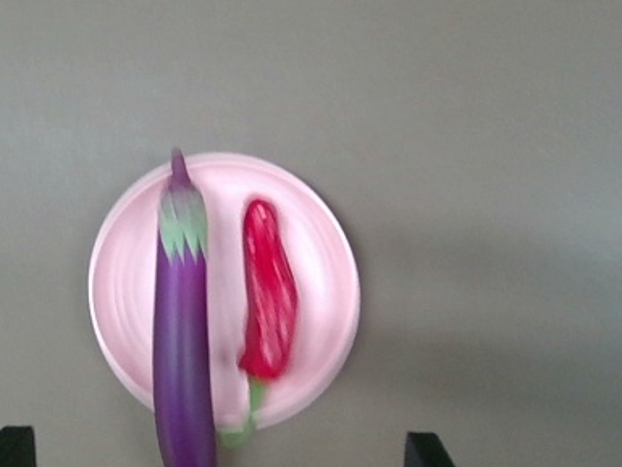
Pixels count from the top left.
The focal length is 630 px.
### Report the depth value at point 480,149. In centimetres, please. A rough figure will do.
Close to 48 centimetres.

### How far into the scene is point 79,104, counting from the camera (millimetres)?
The camera is 475 millimetres from point 79,104.

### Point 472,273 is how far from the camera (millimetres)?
It's roughly 480 millimetres from the lens.

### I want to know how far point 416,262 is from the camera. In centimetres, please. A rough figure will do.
The camera is 48 centimetres from point 416,262.

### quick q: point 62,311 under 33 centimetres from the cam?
no

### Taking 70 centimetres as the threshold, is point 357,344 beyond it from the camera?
no

